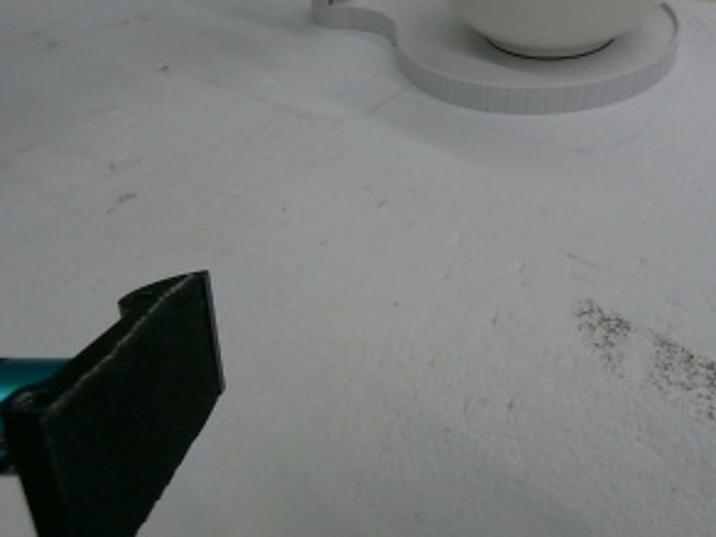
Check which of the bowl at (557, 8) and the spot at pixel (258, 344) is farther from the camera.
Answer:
bowl at (557, 8)
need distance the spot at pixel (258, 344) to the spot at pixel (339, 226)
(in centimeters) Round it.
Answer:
6
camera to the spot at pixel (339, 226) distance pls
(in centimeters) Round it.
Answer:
23
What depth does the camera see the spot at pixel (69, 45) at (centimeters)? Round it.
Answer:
43
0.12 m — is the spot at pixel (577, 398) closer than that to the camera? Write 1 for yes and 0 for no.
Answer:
0
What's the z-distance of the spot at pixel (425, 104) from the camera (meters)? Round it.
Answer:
0.29
